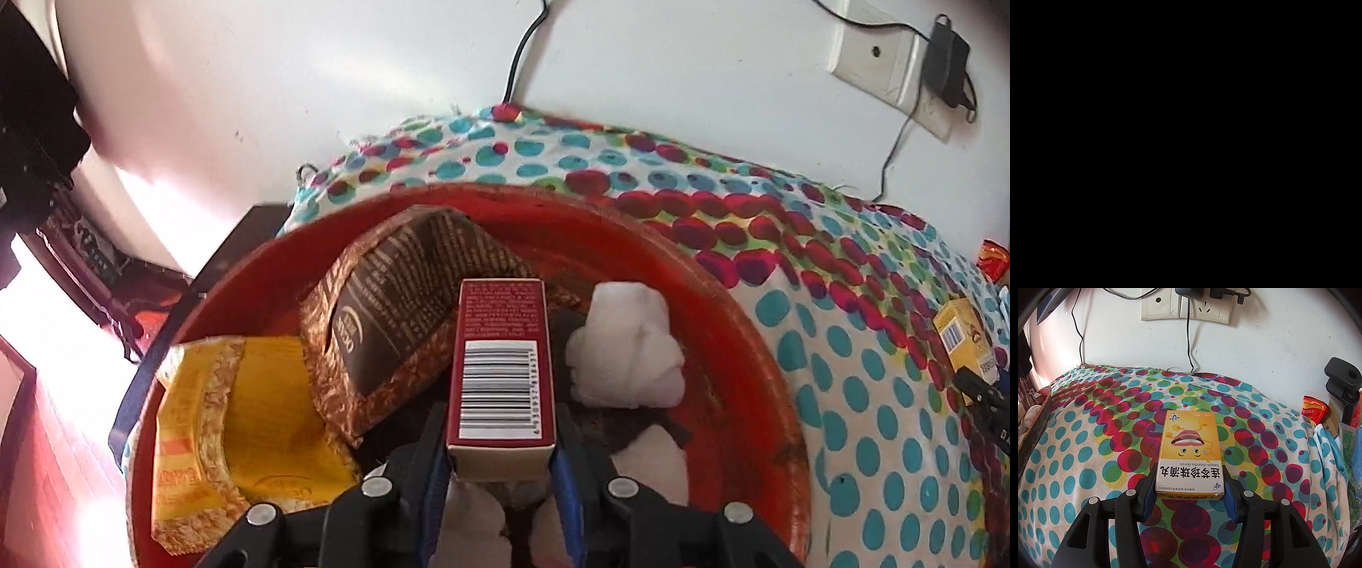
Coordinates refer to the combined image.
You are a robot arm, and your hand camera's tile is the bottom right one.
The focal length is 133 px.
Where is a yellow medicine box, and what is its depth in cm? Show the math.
Position in the image: (1190, 451)
Edge pixels: (1159, 454), (1220, 455)
Size in the image = √((1220 − 1159)² + (455 − 454)²) = 61 px
True size ≈ 5.1 cm
Distance from the camera = focal length × true size / size in the image = 133 × 5.1 / 61 = 11.1 cm
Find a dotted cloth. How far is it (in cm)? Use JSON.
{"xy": [1082, 438], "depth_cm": 14.7}
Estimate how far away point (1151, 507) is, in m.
0.08
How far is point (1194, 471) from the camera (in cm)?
9.9
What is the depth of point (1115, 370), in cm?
27.4
